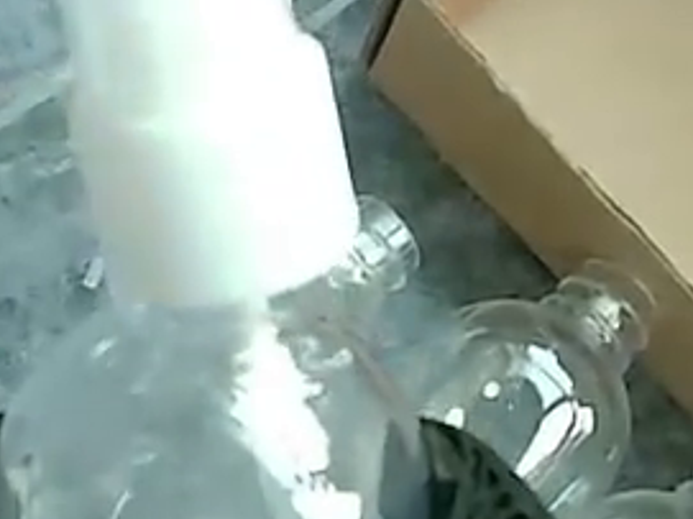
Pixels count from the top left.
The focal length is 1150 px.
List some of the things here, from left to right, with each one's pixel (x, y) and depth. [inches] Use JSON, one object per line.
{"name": "clear plastic bottle", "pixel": [384, 254], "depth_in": 8.9}
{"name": "clear plastic bottle", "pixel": [540, 382], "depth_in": 8.0}

